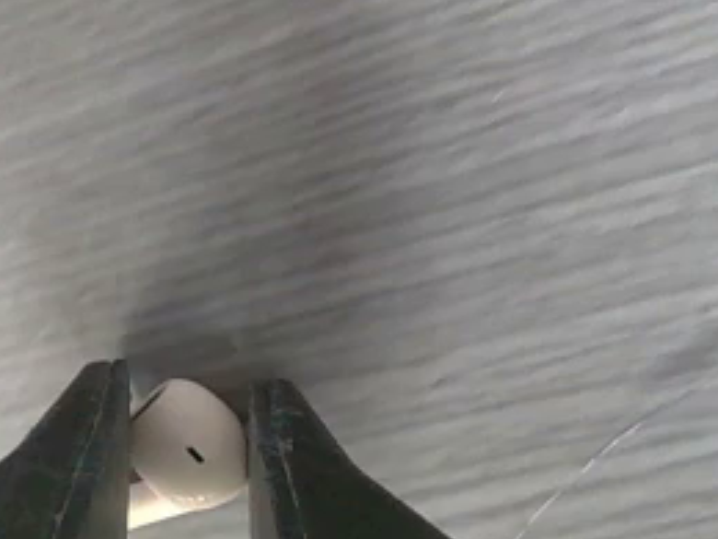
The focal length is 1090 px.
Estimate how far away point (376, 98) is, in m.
0.133
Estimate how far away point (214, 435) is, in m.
0.147
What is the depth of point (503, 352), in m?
0.142
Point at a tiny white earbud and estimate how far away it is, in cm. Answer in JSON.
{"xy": [189, 446], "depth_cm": 14.7}
